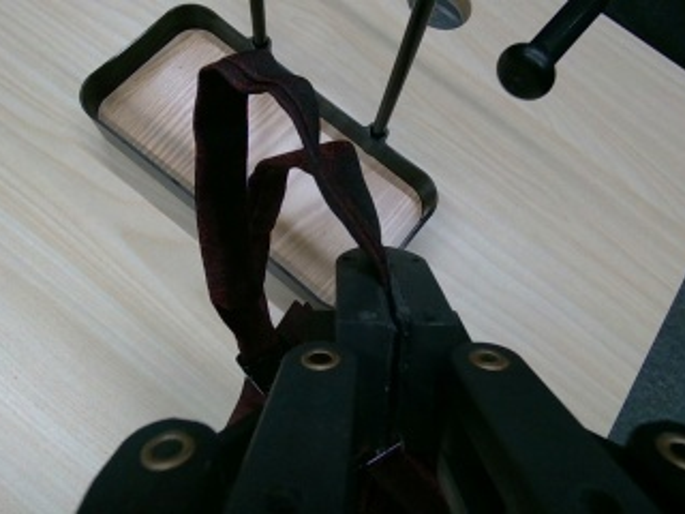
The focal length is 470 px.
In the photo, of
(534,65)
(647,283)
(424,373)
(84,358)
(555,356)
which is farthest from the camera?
(647,283)

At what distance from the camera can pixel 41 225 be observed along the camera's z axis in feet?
0.865

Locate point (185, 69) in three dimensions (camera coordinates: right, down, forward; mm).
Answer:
(-100, -119, 292)

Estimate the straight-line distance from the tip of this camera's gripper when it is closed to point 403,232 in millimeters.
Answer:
178

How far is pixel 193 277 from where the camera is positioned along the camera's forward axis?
0.268 metres

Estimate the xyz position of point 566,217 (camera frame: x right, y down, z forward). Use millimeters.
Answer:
(151, -27, 316)

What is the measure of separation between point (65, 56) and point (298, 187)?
17.5cm

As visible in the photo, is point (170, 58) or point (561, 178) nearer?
point (170, 58)

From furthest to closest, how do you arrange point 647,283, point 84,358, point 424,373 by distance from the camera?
point 647,283 > point 84,358 > point 424,373

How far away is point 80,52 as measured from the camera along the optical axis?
11.71 inches

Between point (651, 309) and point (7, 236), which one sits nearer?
point (7, 236)

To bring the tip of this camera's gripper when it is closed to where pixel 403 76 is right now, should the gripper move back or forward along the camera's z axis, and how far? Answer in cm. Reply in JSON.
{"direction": "forward", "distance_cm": 11.0}

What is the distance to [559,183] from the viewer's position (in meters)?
0.322

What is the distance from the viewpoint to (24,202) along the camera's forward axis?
266 millimetres

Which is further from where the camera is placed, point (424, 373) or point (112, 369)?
point (112, 369)

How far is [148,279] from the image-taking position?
0.866 feet

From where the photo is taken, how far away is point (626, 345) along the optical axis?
296 mm

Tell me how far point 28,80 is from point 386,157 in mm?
230

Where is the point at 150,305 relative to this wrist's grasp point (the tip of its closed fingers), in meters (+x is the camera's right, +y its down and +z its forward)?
(-0.115, 0.021, 0.148)

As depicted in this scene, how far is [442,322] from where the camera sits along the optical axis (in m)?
0.080

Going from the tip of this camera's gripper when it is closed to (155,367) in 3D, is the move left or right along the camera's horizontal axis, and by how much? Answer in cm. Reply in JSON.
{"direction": "left", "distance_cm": 10.9}

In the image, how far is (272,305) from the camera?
10.61 inches

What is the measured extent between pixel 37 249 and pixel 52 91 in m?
0.104

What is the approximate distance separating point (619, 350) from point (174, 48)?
34.1cm

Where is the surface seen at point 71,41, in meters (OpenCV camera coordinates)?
(-0.177, -0.140, 0.298)

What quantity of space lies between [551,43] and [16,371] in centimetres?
28.0

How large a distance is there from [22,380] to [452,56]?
1.118ft
